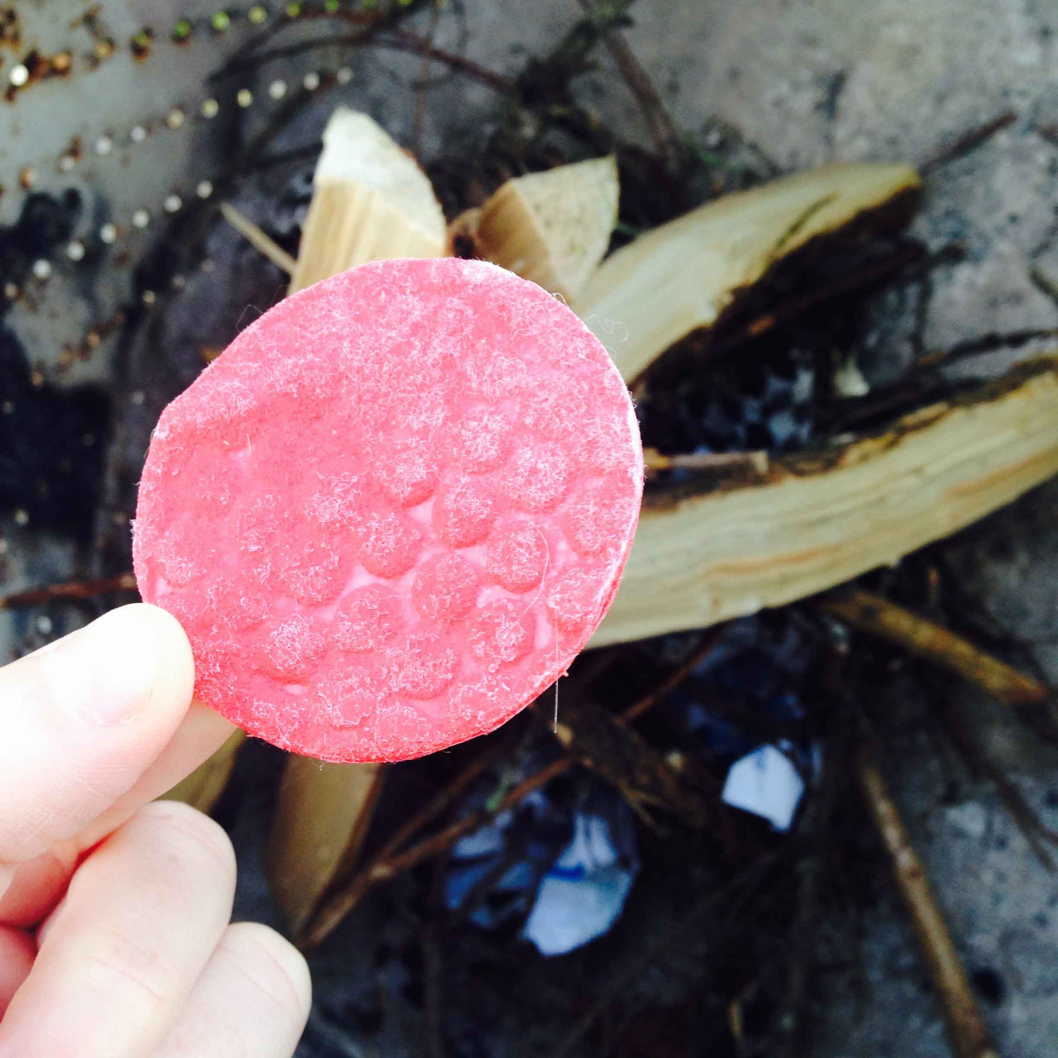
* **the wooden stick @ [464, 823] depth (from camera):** 41.5 centimeters
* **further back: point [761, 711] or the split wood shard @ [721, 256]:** Point [761, 711]
